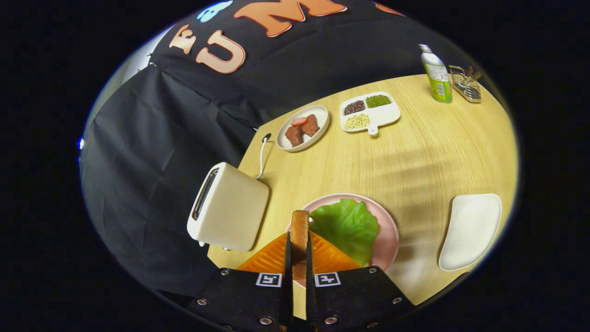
What's the camera's distance to the leafy greens located at <348, 226>?
about 8.4 in

Now determine: the light wood counter located at <415, 157> or the pink plate located at <389, 230>, which is farther from the camera?
the light wood counter

Estimate the distance between the camera and the surface at <392, 144>.
about 10.5 in

